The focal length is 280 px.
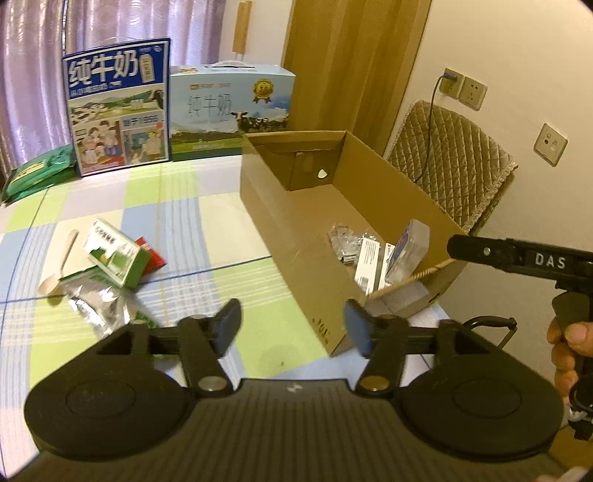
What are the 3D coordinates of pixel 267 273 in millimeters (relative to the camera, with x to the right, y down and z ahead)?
(-40, 52, 400)

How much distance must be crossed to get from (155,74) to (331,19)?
0.497 metres

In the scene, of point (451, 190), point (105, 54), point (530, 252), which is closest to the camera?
point (530, 252)

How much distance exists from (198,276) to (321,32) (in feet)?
2.274

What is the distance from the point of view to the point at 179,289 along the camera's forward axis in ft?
1.150

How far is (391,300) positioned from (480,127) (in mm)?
716

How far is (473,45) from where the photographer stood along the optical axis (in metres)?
0.567

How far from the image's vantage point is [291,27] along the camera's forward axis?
569 millimetres

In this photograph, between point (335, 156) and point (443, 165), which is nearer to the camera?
point (335, 156)

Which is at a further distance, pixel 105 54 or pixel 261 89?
pixel 261 89

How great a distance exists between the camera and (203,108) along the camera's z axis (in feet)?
1.688

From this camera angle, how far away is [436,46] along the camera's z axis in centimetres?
69.1

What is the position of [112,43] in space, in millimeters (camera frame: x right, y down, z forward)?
(-905, -967, 891)

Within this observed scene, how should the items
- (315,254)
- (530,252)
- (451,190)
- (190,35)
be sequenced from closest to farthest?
1. (530,252)
2. (315,254)
3. (451,190)
4. (190,35)

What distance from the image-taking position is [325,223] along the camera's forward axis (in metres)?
0.502

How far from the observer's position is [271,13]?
627 mm

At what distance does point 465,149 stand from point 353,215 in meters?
0.471

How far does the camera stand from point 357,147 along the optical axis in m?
0.497

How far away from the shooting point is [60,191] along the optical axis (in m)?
0.432

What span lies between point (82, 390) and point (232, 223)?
0.426 metres

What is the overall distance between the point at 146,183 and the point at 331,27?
0.631m

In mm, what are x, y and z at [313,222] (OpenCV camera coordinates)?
(34, -27, 499)

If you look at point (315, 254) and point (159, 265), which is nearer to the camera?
point (315, 254)
